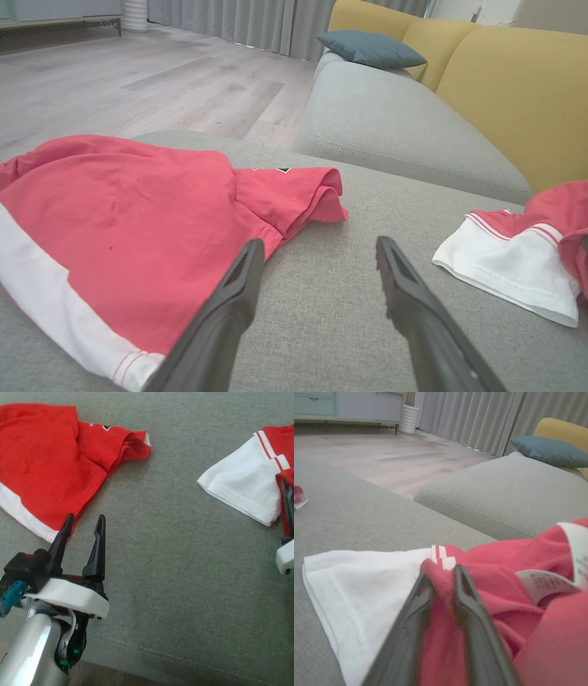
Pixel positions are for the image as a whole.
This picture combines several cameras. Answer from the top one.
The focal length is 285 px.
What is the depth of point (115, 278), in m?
0.174
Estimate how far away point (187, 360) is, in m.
0.061
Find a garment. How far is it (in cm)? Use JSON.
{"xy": [585, 204], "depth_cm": 28.1}
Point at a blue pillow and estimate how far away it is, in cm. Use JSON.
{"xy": [370, 49], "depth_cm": 147.2}
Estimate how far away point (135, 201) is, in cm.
22.0
